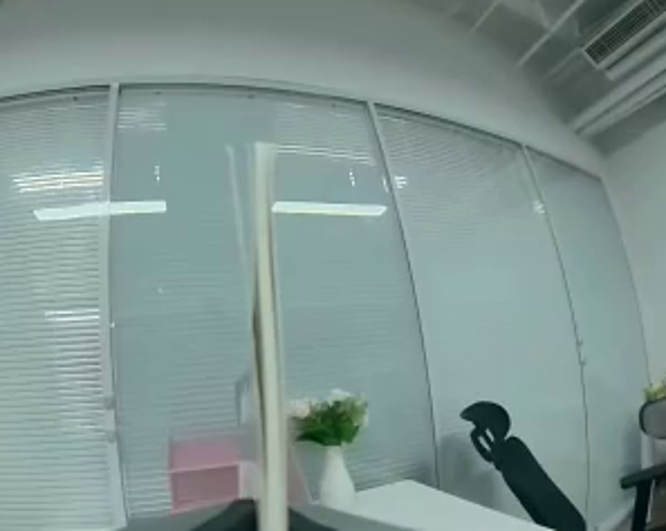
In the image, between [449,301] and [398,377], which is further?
[449,301]

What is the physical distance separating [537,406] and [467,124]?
5.089 feet

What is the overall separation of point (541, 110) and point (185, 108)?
276.1 centimetres

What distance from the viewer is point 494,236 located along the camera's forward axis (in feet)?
5.559

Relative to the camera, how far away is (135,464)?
0.720 meters

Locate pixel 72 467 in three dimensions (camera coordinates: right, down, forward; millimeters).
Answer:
(-716, 543, 648)

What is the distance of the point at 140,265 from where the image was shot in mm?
954

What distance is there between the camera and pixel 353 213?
1358mm

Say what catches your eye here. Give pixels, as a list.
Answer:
- organizer (209, 471)
- notebook (265, 404)

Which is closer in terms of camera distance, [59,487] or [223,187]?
[59,487]

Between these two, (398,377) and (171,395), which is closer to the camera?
(171,395)

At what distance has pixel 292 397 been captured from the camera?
983 mm

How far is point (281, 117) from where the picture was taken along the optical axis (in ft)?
4.680

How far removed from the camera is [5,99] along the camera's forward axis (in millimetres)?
975

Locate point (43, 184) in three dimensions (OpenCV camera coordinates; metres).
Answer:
(-0.974, -0.339, 0.931)

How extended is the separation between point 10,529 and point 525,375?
2.073 meters

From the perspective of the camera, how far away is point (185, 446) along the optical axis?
2.478 feet

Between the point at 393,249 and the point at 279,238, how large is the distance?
1.516 ft
